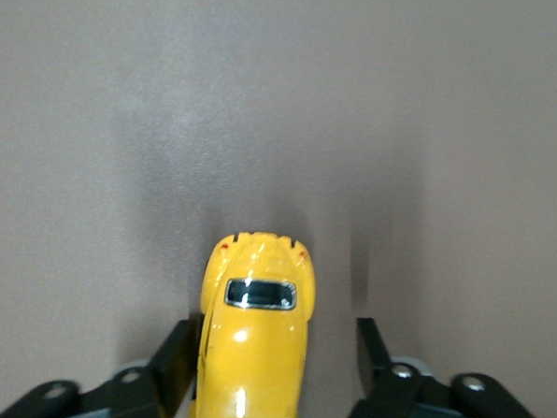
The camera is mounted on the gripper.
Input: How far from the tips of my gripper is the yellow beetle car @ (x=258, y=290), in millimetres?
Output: About 48 mm
